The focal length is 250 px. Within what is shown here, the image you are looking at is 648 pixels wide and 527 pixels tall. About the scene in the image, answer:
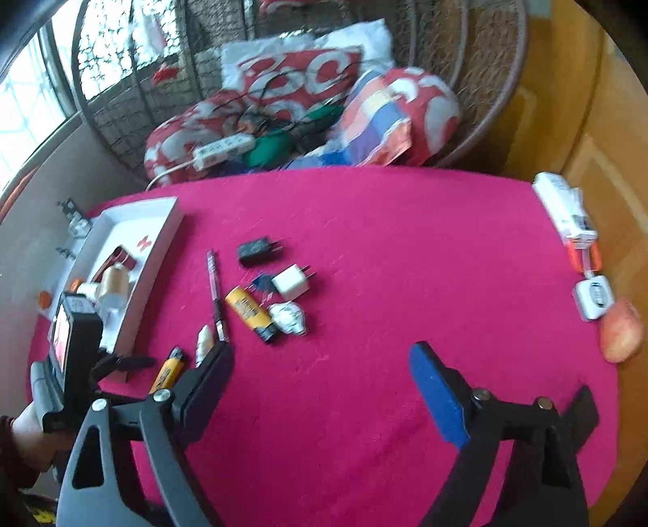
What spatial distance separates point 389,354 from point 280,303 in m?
0.127

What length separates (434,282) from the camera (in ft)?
0.872

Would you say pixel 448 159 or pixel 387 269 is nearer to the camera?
pixel 387 269

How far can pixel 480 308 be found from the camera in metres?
0.241

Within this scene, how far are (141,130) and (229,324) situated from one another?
61.9 centimetres

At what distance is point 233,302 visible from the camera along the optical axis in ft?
0.895

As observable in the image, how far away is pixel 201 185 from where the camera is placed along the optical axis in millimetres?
418

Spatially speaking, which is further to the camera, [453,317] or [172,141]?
[172,141]

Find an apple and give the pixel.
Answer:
(621, 329)

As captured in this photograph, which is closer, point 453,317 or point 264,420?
point 264,420

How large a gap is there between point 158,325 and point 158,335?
0.014 metres

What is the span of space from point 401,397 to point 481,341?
10.7cm

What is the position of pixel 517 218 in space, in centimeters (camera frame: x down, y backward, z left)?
(-8.7, -29.5, -30.7)

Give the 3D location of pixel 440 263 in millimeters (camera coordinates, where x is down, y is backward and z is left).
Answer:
(-12, -277, -143)

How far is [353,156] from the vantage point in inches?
16.35

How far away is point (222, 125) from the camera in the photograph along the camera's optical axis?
51.1 centimetres

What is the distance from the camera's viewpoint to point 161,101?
499mm

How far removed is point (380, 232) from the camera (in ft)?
1.014
